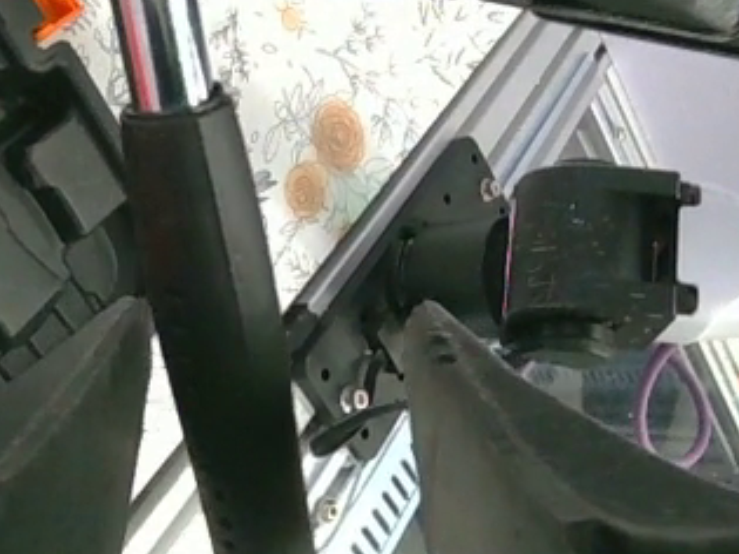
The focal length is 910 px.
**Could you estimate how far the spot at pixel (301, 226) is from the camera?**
The depth is 44.9 cm.

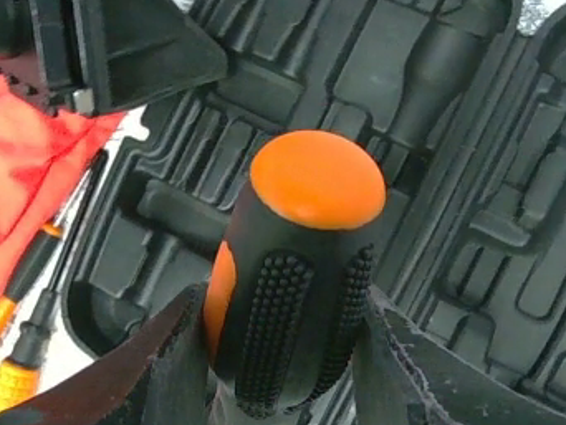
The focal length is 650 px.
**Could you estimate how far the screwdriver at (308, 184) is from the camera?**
The depth is 10.9 cm.

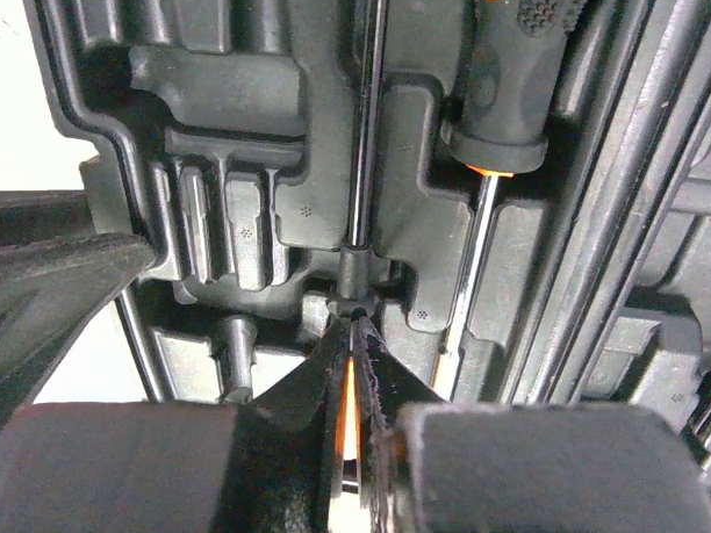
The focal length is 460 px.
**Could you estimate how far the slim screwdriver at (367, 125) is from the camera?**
The depth is 11.2 cm.

